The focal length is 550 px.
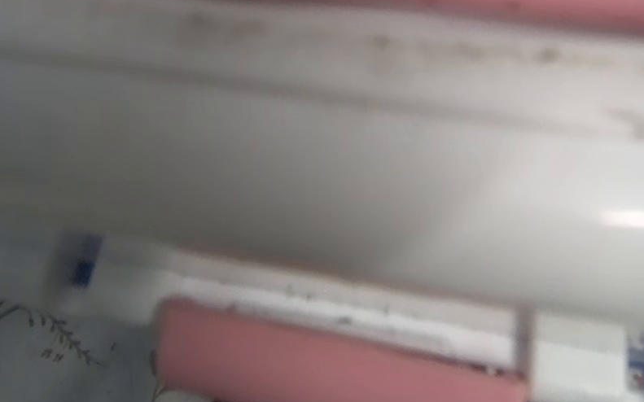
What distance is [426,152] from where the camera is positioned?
0.036 m

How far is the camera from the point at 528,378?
0.069 meters

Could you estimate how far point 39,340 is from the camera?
0.567ft

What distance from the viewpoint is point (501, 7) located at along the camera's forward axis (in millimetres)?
43

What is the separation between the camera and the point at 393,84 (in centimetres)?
3.6

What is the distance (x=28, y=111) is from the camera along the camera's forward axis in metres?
0.042

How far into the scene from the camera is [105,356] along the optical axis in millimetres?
169

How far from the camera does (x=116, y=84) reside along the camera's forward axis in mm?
40

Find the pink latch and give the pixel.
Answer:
(336, 387)
